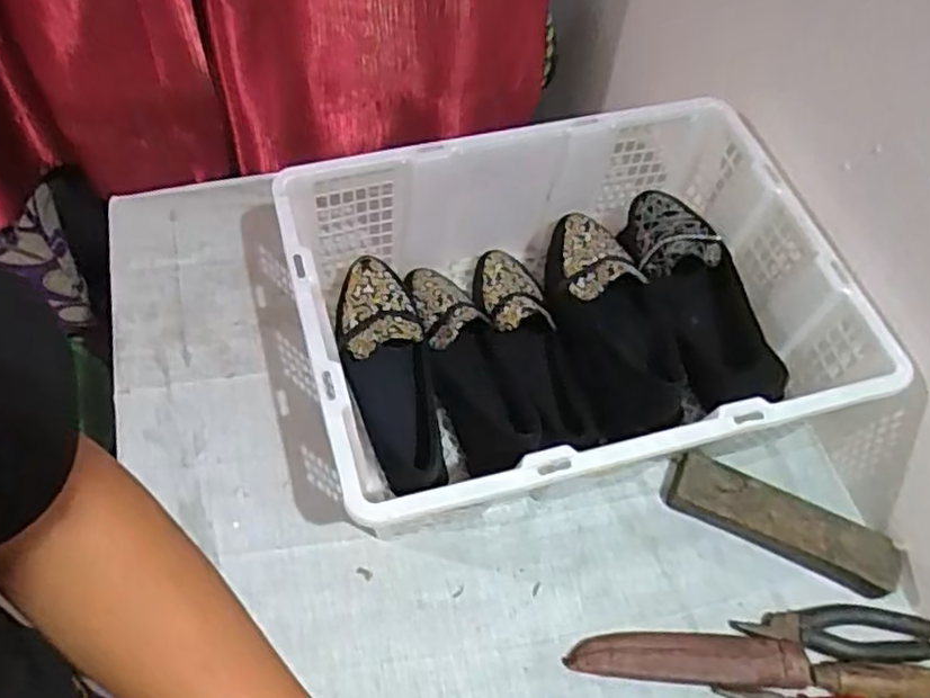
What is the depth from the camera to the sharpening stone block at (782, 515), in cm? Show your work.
Edge pixels: (667, 471), (900, 577)
Real span across the line of sight ~ 23.5 cm
Span in pixels = sqrt((900 - 667)**2 + (577 - 471)**2) = 256 px
Focal length ~ 750 px
Distance from the camera = focal length * real span / span in pixels = 750 * 23.5 / 256 = 68.8 cm
